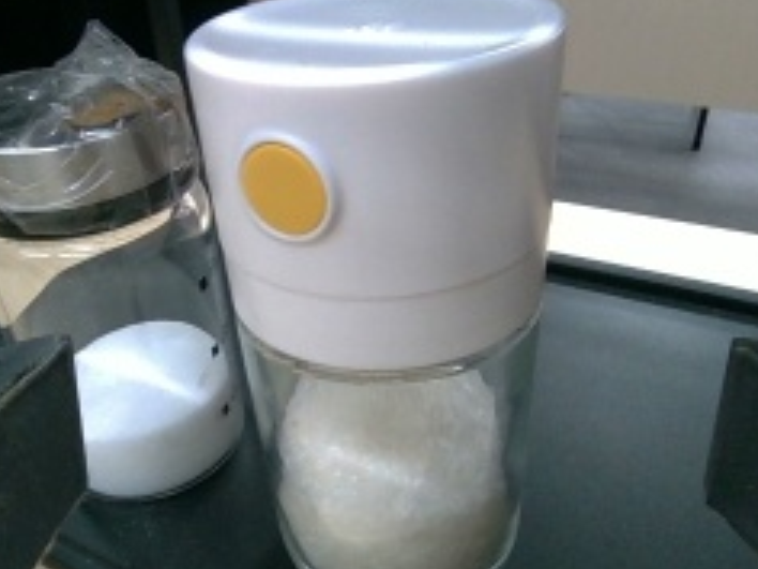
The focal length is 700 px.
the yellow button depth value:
10cm
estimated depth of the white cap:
9cm
